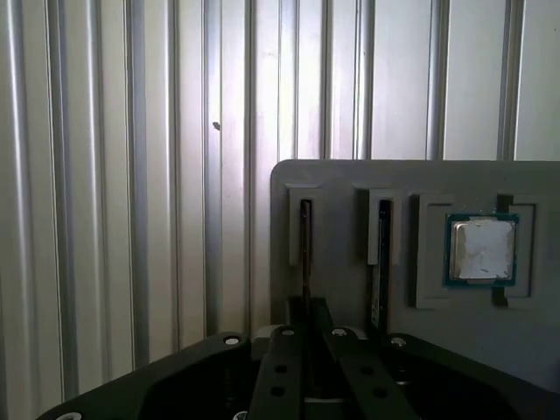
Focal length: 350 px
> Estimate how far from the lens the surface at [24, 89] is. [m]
0.178 m or so.
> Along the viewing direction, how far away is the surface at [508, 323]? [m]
0.184 m from the camera.
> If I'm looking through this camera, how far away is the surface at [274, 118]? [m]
Roughly 0.182 m.
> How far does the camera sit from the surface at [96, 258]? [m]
0.186 m or so.
